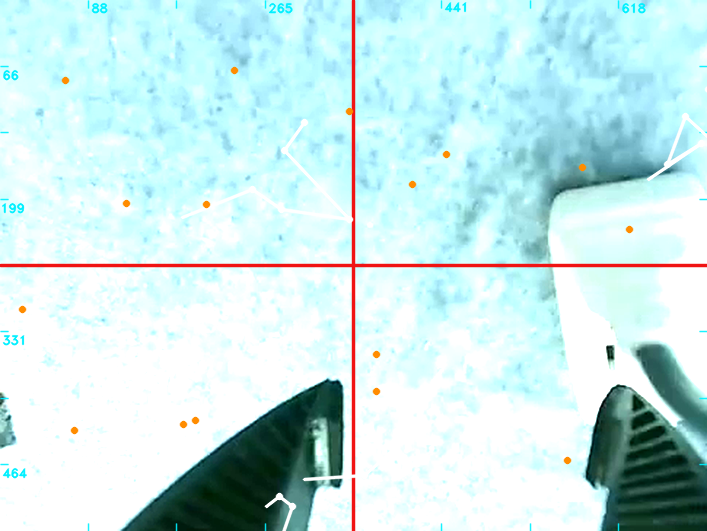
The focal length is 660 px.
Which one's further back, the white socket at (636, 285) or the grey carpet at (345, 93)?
grey carpet
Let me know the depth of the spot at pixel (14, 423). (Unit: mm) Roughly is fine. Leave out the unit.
235
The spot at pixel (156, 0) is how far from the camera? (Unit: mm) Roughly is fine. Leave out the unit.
149
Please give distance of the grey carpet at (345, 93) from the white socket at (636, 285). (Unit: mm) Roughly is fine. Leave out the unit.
73
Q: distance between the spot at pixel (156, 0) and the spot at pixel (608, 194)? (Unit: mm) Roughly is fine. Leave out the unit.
106
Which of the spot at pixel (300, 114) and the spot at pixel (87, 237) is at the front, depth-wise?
spot at pixel (300, 114)
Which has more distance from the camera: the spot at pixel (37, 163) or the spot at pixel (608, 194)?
spot at pixel (37, 163)
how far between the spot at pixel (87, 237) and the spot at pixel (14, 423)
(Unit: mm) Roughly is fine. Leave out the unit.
90
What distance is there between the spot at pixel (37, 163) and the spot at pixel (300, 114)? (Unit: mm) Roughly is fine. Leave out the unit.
78
